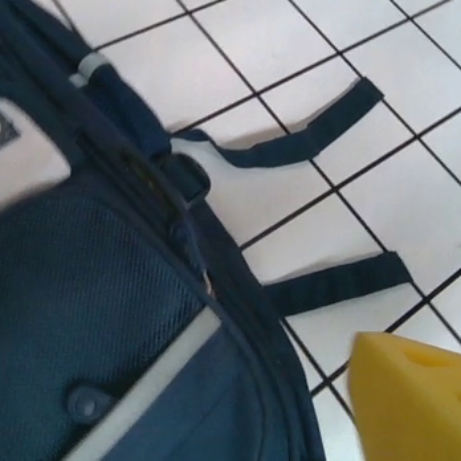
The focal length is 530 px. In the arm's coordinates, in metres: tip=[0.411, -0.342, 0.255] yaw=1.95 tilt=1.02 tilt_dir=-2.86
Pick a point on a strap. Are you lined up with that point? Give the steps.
Strap: pixel (338, 284)
Where the gripper would land if lowered straight down: (108, 422)
Error right in the picture ≈ 0.163 m
Error up in the picture ≈ 0.100 m
Picture right, in the arm's axes = (cos(yaw), sin(yaw)) = (cos(1.95), sin(1.95)) = (-0.370, 0.929)
Picture up, in the arm's axes = (-sin(yaw), cos(yaw)) = (-0.929, -0.370)
Move = error right * picture right + error up * picture up = 0.163 * (-0.370, 0.929) + 0.100 * (-0.929, -0.370) = (-0.153, 0.114) m
Target = tip + move = (0.411, -0.342) + (-0.153, 0.114) = (0.258, -0.228) m
Length of the move = sqrt((-0.153)^2 + 0.114^2) = 0.191 m
Lined up (within 0.02 m)? 0.191 >= 0.02, so no
